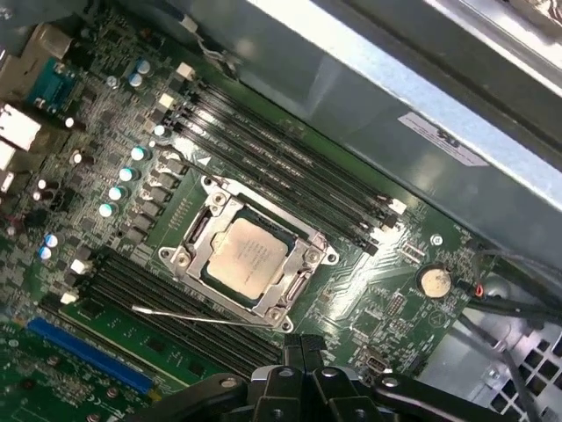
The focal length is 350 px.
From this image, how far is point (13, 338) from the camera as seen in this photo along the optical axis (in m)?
0.213

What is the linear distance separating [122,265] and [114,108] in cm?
10.1

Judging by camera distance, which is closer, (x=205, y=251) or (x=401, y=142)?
(x=401, y=142)

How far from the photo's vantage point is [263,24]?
0.388ft

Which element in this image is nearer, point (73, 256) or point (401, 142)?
point (401, 142)

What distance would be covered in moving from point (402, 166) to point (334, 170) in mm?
50

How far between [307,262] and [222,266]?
0.181 ft

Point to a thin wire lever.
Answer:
(195, 318)

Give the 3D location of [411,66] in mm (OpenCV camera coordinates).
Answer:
(28, -32, 73)

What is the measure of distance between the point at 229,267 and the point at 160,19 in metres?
0.148

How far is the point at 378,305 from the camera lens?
9.34 inches

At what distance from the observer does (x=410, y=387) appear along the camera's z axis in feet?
0.336

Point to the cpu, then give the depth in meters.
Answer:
[248,255], 0.224 meters

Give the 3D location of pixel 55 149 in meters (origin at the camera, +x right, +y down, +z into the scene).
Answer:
(-0.143, -0.042, 0.220)

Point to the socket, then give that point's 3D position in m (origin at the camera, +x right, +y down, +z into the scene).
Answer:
(186, 255), at (-0.060, 0.025, 0.226)

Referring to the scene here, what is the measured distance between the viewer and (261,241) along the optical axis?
0.730 feet

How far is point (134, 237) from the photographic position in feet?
0.735

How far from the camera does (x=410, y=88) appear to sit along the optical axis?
73 mm

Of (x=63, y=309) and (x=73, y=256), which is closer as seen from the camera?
(x=63, y=309)

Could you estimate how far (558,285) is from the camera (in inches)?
8.95

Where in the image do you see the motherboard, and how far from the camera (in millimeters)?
(369, 308), 237 millimeters
